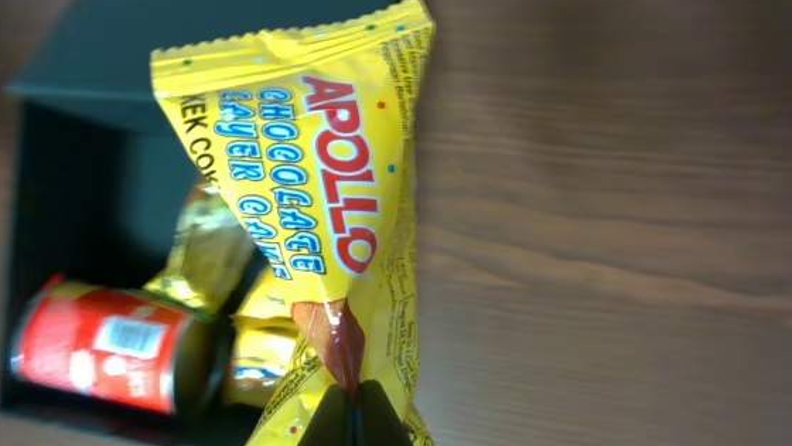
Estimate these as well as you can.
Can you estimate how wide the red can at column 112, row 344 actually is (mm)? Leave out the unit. 62
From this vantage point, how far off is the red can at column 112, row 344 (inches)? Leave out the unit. 10.0
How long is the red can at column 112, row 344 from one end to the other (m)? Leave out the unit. 0.112
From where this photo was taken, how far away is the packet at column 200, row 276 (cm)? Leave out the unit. 25.8
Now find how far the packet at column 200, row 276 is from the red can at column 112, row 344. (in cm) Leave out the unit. 6.0
